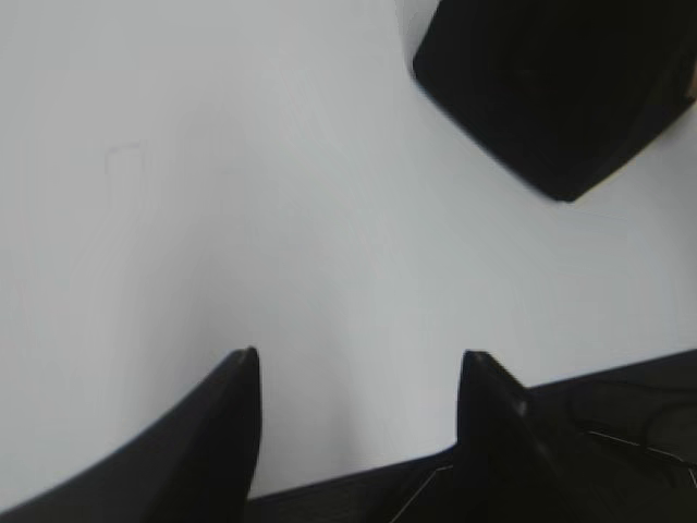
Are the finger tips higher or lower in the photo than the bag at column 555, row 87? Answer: lower
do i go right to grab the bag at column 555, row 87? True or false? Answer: true
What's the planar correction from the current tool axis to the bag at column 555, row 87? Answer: right 11.1 cm, then up 5.0 cm
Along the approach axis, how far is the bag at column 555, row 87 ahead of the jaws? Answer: 21.3 cm
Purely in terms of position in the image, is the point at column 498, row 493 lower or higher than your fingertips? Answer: lower
